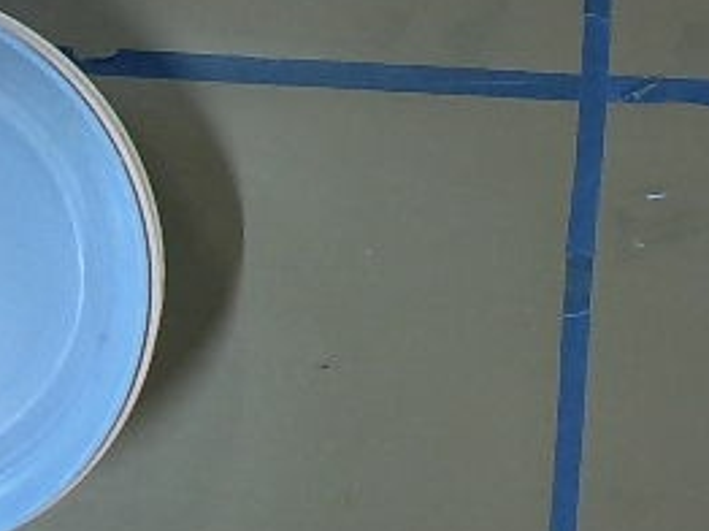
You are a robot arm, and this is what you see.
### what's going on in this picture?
a round light blue dish with a pale rim is partly in view at the left, on a grayish surface marked with crossing strips of blue tape.

### Depth of the spot at (155, 293) from the viewer? Reply in plain English.
The distance from the camera to the spot at (155, 293) is 450 mm.

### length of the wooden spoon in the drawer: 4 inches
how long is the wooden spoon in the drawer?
4 inches

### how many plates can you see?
just one

### Distance of point (44, 312) from the lens? Reply in plain English.
In this image, the depth of point (44, 312) is roughly 481 mm.

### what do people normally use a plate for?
it's normally used for serving or eating food.

